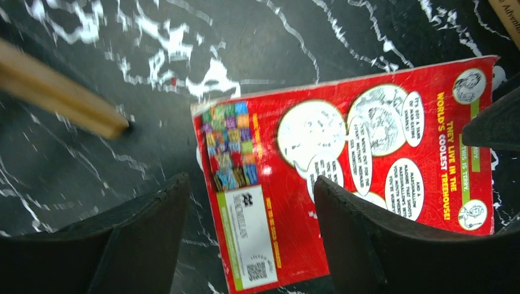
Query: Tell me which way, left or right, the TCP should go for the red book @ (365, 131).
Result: right
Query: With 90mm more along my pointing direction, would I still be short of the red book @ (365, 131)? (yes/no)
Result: no
